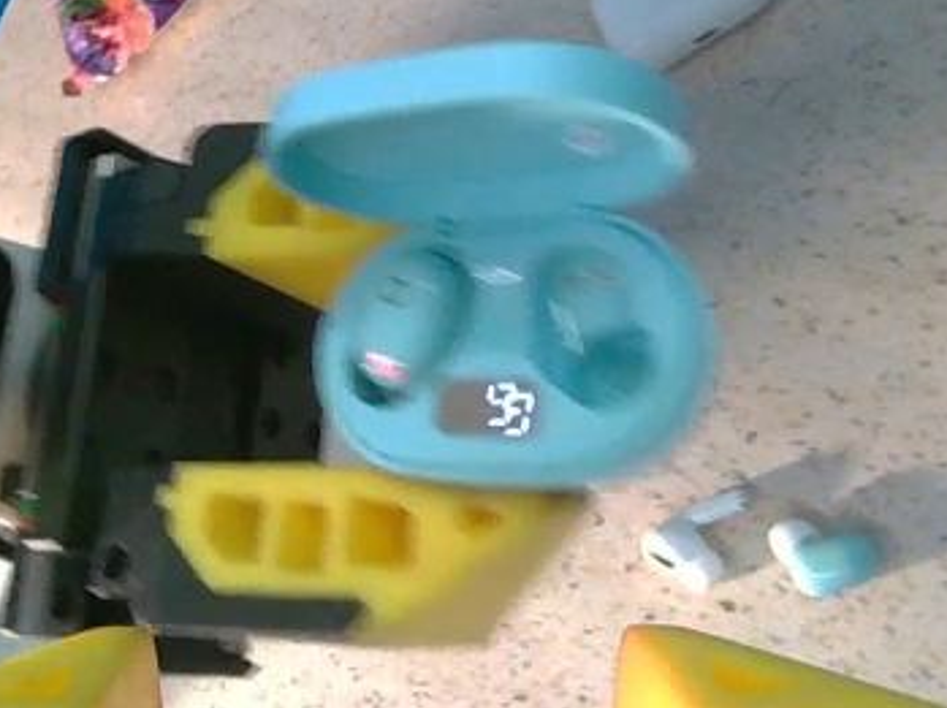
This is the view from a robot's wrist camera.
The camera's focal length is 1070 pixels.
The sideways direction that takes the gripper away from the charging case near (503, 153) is left.
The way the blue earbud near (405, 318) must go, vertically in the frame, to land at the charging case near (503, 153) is up.
